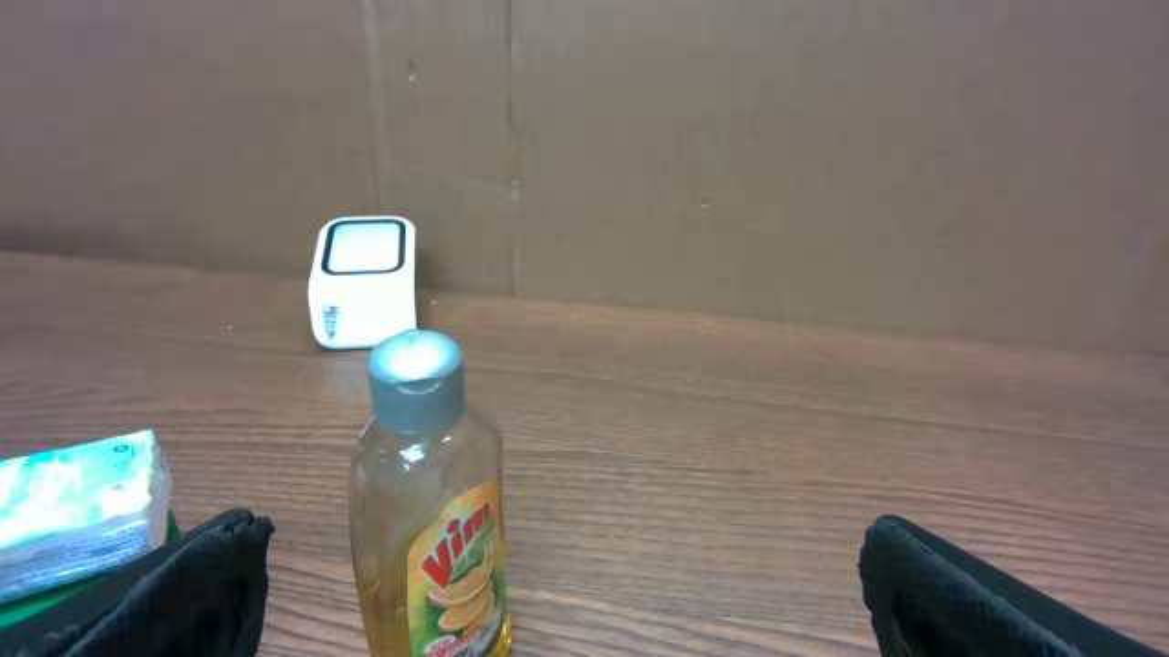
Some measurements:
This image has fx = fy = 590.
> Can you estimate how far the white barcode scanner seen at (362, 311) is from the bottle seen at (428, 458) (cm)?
35.0 centimetres
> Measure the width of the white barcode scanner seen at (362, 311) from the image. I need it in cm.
8.8 centimetres
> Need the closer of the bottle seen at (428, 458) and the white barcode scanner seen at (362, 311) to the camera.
The bottle
